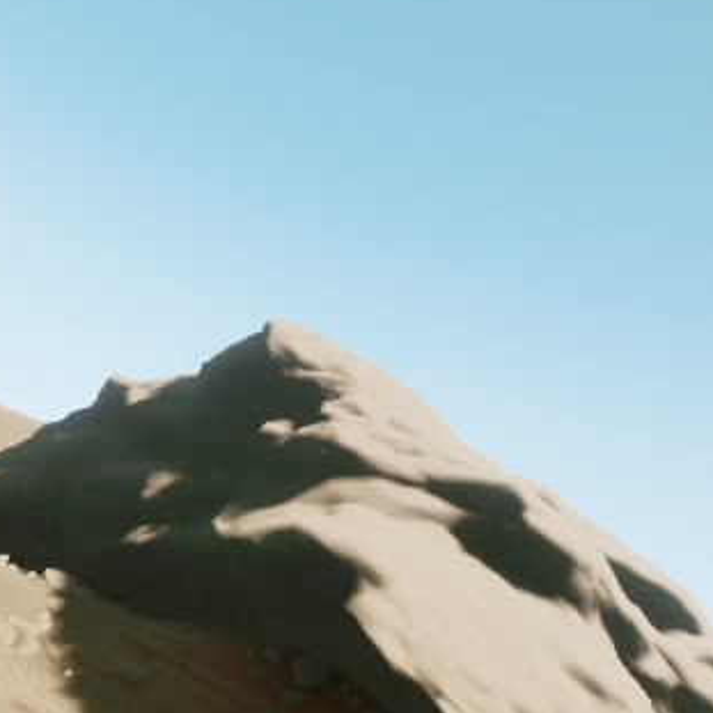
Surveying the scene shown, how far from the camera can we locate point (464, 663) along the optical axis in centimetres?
2274

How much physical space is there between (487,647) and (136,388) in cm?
3209

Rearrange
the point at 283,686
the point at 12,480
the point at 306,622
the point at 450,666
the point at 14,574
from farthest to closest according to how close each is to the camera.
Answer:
the point at 12,480 → the point at 14,574 → the point at 306,622 → the point at 283,686 → the point at 450,666

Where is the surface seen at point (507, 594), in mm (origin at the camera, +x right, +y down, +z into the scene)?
(5273, 8868, 28693)

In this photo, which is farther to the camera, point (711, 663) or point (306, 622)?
point (711, 663)

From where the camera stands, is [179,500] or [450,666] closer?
[450,666]

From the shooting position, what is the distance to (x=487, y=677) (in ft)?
74.2

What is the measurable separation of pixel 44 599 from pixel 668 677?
25.7 metres

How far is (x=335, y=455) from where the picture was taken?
116 feet

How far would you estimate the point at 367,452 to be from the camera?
35.6 m

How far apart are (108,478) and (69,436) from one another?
7.95 meters

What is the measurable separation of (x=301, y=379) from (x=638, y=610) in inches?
824

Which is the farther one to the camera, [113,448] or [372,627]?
[113,448]

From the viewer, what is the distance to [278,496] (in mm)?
32905

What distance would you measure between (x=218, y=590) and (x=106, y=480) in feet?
35.8

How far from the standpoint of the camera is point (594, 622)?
3069cm

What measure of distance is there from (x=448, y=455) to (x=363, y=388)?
8.56m

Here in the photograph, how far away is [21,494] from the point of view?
3763 centimetres

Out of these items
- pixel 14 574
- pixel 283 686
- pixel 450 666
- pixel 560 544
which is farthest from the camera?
pixel 560 544

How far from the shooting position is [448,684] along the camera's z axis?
2151cm

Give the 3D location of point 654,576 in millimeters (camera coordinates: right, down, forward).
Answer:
(13228, 10186, 36921)

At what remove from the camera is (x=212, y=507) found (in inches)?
1369

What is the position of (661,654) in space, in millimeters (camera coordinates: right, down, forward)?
(12558, 12786, 34322)
